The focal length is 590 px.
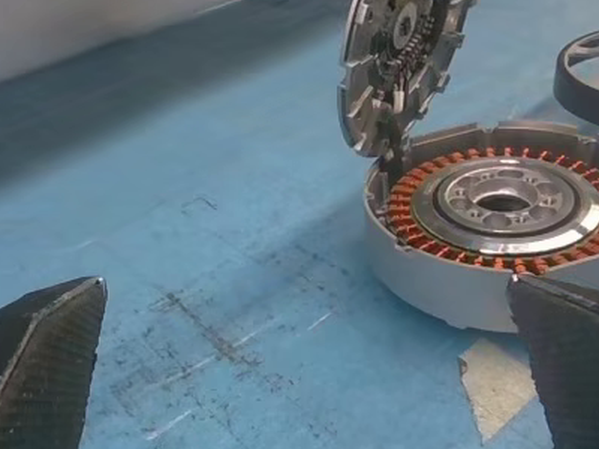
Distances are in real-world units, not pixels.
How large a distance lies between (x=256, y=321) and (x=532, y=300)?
0.457 ft

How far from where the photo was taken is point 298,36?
0.479 metres

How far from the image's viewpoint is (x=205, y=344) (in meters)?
0.218

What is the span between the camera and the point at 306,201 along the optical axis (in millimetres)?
286

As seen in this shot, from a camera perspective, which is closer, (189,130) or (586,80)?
(586,80)

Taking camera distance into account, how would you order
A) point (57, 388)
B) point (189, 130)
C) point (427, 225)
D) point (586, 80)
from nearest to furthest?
point (57, 388)
point (427, 225)
point (586, 80)
point (189, 130)

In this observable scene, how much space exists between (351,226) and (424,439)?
0.110m

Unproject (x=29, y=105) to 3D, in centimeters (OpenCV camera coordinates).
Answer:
(-20.9, -9.3, 44.3)

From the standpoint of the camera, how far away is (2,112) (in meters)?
0.440

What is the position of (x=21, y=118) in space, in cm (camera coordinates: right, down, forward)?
(-20.6, -7.9, 42.3)

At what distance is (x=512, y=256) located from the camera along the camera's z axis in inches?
7.35

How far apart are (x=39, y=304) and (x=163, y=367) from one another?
13.8 centimetres

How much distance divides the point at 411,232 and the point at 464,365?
4.6 cm

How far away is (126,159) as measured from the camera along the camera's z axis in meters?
0.351

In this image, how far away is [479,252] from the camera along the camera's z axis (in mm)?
189

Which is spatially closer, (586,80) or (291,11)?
(586,80)

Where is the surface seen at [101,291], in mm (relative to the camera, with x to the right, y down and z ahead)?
(-34, 11, 98)

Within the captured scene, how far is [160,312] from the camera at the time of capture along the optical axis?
237 mm

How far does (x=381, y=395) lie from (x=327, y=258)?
0.074 metres

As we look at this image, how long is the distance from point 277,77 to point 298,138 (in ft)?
0.322

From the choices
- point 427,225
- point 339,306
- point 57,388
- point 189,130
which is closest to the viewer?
point 57,388

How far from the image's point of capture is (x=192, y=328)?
22.6cm

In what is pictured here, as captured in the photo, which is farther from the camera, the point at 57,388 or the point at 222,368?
the point at 222,368
